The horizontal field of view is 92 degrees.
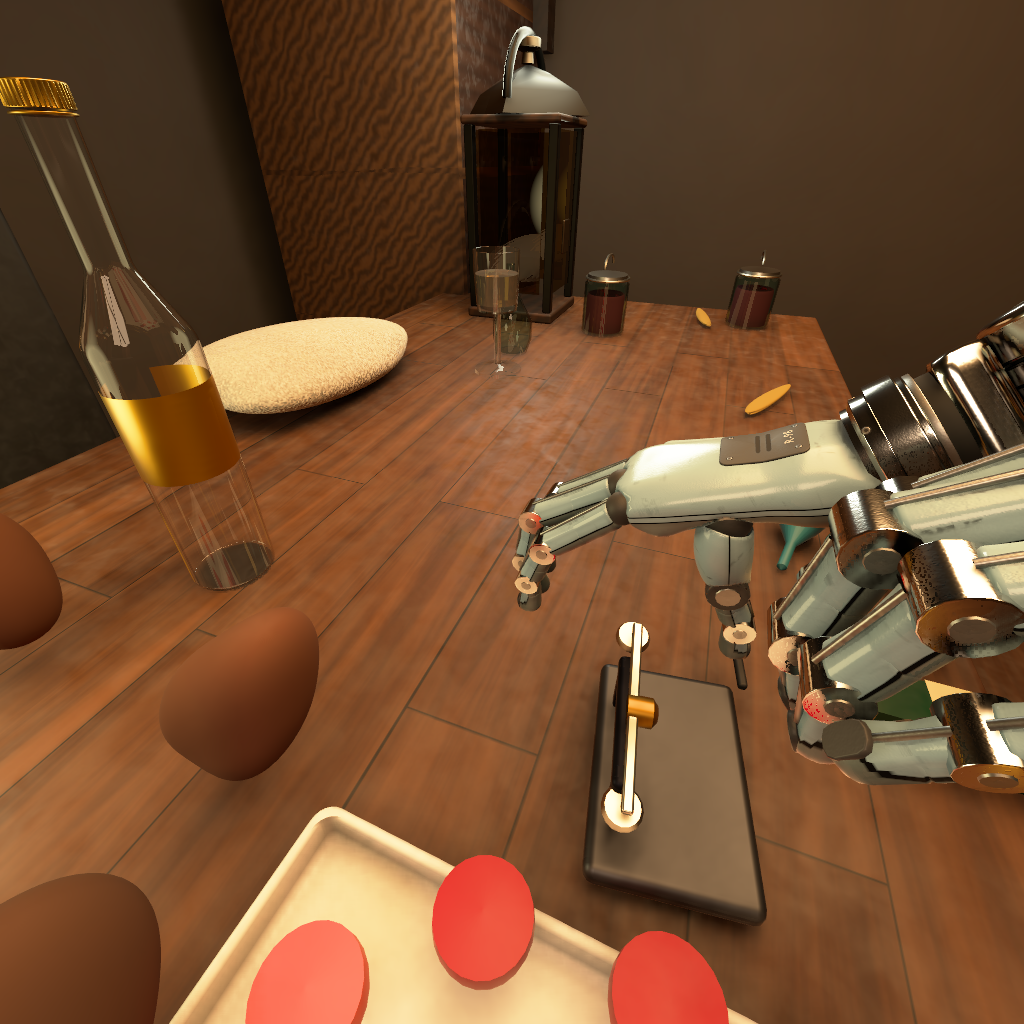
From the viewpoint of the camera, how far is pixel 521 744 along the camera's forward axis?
433mm

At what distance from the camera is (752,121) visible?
2.009 meters

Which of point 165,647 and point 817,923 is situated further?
point 165,647

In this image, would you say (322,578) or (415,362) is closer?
(322,578)

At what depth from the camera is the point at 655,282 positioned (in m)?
2.451

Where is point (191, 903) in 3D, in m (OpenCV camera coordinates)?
(-0.219, 0.268, 0.340)

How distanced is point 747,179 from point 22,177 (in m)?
2.543

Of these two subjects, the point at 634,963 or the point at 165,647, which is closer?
the point at 634,963

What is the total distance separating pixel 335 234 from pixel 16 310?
1.230m

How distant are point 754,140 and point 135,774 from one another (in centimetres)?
272.0

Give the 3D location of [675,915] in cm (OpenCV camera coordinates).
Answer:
(11.1, 27.3, 33.6)

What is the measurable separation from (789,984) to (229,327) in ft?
8.333

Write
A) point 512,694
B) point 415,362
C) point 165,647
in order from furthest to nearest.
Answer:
point 415,362
point 165,647
point 512,694

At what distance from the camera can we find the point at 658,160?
2.186 metres

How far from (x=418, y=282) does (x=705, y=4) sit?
1513 mm

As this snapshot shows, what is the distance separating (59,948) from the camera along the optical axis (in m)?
0.179

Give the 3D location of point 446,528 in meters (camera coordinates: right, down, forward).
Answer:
(-0.090, 0.023, 0.685)

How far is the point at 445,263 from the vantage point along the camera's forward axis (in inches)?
71.25

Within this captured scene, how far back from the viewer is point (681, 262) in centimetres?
236.5

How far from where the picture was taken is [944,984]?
0.308 metres

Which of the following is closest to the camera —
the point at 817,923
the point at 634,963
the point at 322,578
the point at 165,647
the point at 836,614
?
the point at 836,614

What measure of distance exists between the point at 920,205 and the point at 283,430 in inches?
99.62

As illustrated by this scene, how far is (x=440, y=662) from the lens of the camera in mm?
503
